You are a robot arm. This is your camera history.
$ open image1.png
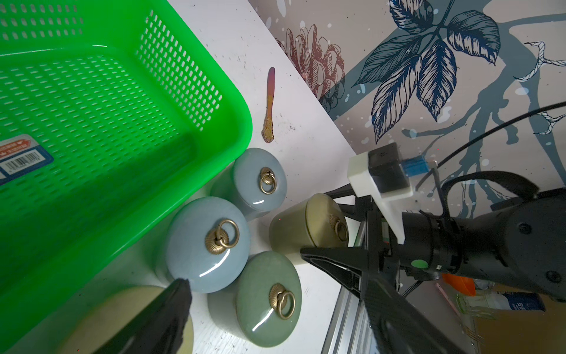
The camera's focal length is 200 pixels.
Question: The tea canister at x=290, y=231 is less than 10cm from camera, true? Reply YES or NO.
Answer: NO

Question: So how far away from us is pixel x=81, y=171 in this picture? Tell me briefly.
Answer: The depth of pixel x=81, y=171 is 21.3cm.

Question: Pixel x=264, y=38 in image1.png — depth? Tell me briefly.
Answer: The camera is separated from pixel x=264, y=38 in image1.png by 54.7cm.

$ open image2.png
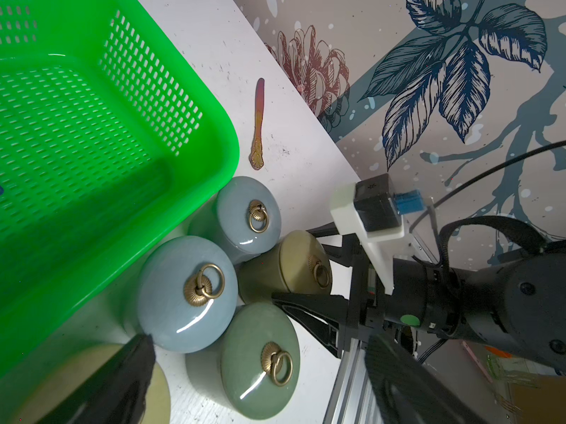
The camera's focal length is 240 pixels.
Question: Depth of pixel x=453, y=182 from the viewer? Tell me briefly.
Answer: Pixel x=453, y=182 sits 61.6cm from the camera.

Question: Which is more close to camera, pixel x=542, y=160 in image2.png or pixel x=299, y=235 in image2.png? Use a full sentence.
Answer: Pixel x=542, y=160 in image2.png and pixel x=299, y=235 in image2.png differ in depth, and the closer of them is pixel x=299, y=235 in image2.png.

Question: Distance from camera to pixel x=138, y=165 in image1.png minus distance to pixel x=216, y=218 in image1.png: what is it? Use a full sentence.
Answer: Relative to the camera, pixel x=138, y=165 in image1.png is deeper than pixel x=216, y=218 in image1.png by 5.9cm.

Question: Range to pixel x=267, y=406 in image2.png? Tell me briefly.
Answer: Pixel x=267, y=406 in image2.png lies at roughly 18.4cm from the camera.

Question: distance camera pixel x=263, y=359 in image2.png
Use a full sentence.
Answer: The estimated depth of pixel x=263, y=359 in image2.png from the camera is 18.9cm.

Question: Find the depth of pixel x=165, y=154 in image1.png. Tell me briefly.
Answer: The scene depth at pixel x=165, y=154 in image1.png is 27.1cm.

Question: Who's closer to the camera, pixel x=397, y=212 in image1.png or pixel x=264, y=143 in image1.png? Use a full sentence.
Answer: Checking pixel x=397, y=212 in image1.png against pixel x=264, y=143 in image1.png, the one with less depth is pixel x=397, y=212 in image1.png.

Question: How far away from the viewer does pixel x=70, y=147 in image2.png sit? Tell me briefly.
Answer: Pixel x=70, y=147 in image2.png is at a depth of 22.6cm.

